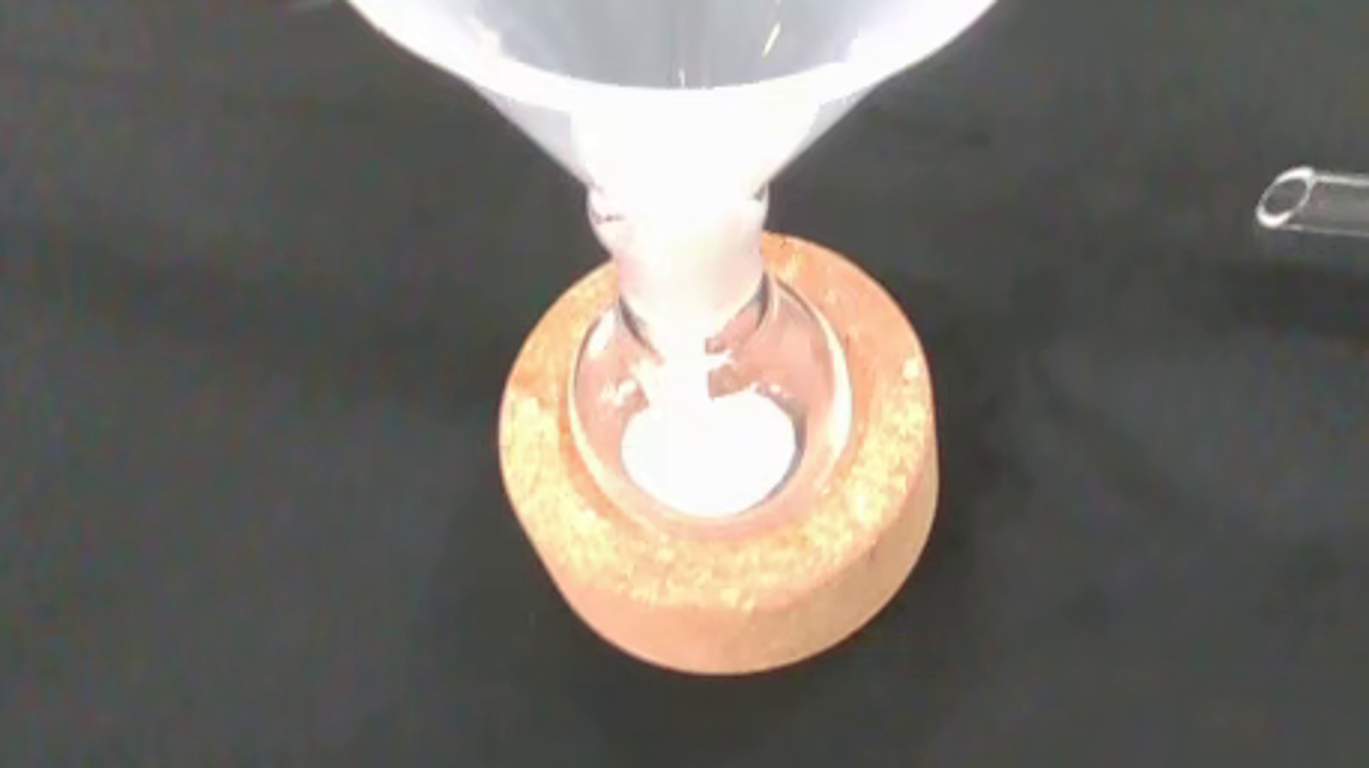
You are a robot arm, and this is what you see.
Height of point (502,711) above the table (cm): 0.0
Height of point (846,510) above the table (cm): 2.9
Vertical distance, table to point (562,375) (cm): 3.1
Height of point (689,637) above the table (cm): 1.6
